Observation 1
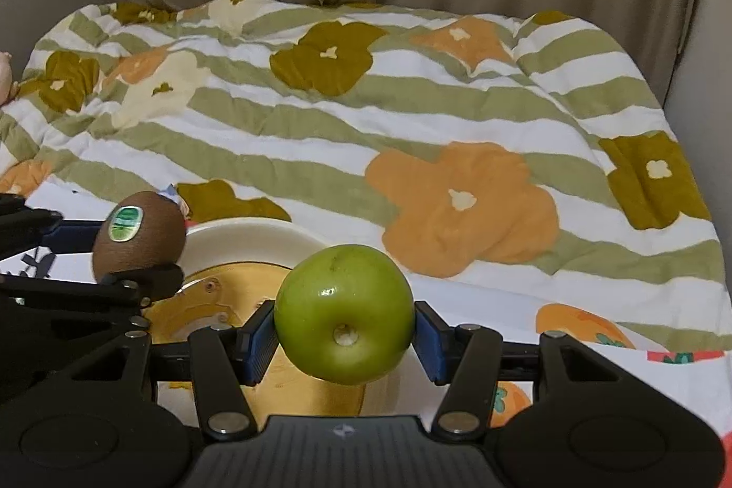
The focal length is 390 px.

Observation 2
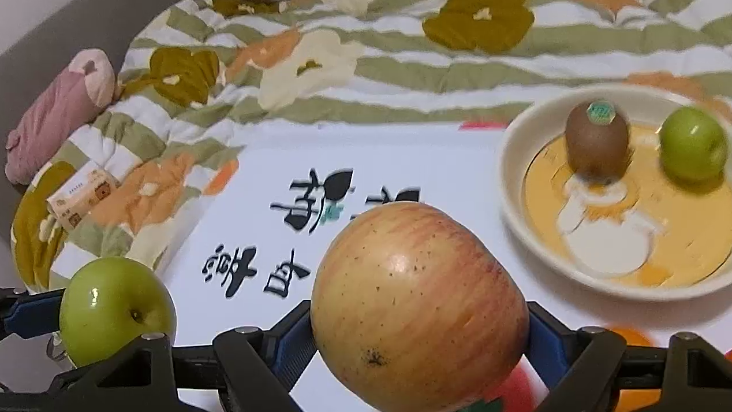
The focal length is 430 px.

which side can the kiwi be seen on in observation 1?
Left.
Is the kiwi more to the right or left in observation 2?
Right.
